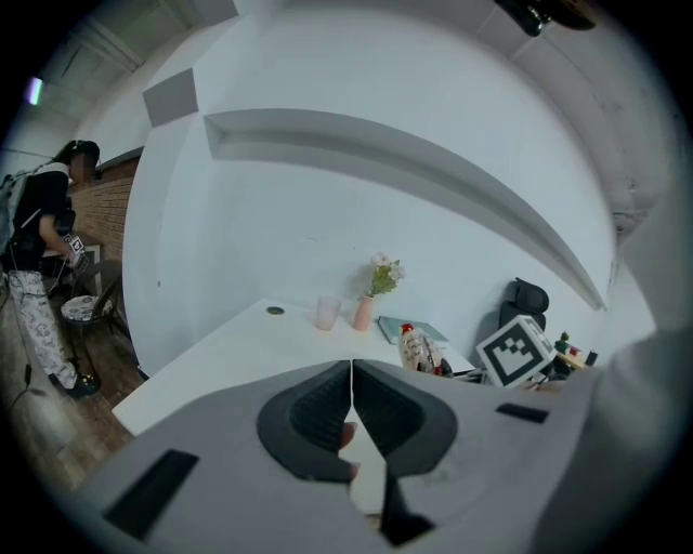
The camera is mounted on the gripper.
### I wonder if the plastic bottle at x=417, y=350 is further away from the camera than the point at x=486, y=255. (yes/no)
no

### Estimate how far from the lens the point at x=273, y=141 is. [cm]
56.2

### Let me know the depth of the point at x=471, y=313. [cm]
72.0

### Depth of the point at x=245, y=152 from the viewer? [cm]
56.3

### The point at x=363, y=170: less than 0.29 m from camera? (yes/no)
no

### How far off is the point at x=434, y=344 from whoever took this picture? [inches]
9.7

